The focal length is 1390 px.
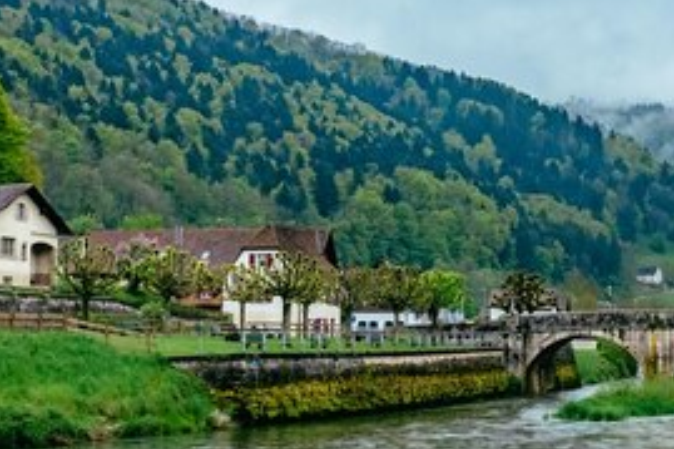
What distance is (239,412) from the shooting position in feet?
215

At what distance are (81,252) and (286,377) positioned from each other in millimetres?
17350

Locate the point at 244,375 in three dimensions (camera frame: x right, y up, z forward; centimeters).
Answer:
(-432, -704, 6657)

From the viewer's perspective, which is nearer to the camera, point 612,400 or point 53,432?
point 53,432

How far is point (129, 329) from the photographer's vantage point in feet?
254

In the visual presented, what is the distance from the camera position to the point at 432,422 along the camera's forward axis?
70792mm

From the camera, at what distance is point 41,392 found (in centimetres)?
5697

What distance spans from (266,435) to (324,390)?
35.8ft

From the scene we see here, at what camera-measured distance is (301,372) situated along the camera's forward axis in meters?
70.4

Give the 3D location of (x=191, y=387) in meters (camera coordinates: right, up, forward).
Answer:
(-6.50, -7.29, 63.82)

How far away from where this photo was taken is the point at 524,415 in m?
77.7

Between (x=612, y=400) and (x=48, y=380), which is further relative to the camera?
(x=612, y=400)

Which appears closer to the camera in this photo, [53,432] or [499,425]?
[53,432]

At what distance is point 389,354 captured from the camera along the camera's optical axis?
79706 millimetres

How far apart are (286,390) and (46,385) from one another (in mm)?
14111

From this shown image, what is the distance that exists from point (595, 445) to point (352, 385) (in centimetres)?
1946

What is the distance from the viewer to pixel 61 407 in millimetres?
56741

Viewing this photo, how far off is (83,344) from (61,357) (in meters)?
2.48

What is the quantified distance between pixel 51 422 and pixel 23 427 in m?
1.39

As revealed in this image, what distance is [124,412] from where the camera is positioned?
59064 millimetres

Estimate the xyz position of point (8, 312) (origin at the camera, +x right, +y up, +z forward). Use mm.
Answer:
(-16055, -4251, 69903)
